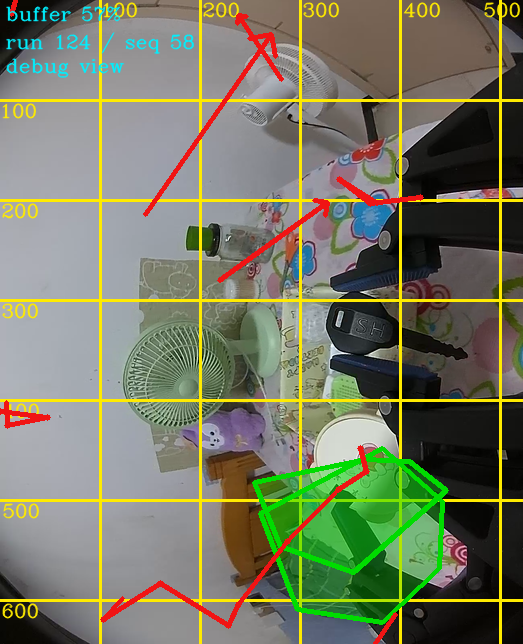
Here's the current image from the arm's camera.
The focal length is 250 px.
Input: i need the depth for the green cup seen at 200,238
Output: The camera is 45.3 cm from the green cup seen at 200,238.
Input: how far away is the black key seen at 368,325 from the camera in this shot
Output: 11.0 cm from the camera.
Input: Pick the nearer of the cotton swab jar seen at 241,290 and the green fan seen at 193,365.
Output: It's the green fan.
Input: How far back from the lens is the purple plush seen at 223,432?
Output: Somewhere near 56.9 cm.
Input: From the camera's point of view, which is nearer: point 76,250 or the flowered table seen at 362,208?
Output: The flowered table seen at 362,208 is nearer.
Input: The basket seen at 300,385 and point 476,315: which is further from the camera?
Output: Farther: the basket seen at 300,385
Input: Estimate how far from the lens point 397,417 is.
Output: Approximately 7.1 cm.
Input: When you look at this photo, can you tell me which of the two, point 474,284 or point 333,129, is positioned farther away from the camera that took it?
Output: My answer is point 333,129.
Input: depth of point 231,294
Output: I'd estimate 57.0 cm.
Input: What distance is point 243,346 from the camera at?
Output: 55.3 cm or so.
